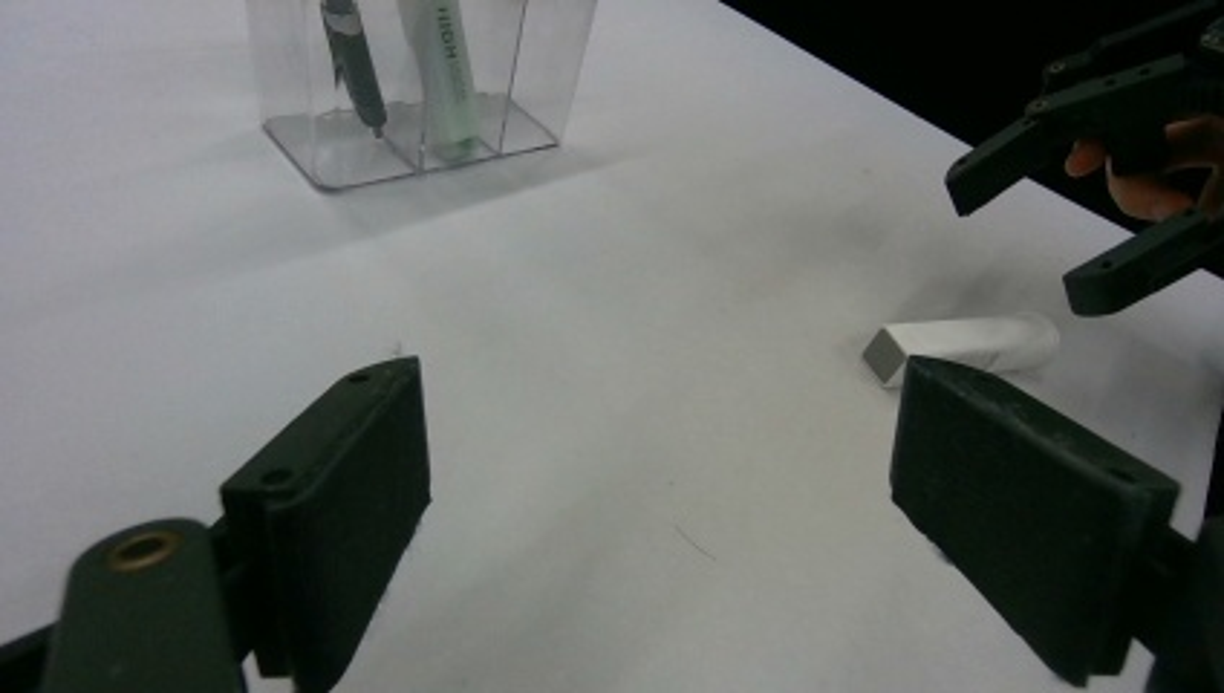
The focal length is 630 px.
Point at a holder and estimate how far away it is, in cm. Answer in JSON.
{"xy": [414, 88], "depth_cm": 23.7}
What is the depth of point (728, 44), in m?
0.52
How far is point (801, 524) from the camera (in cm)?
19.4
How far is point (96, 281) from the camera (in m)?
0.19
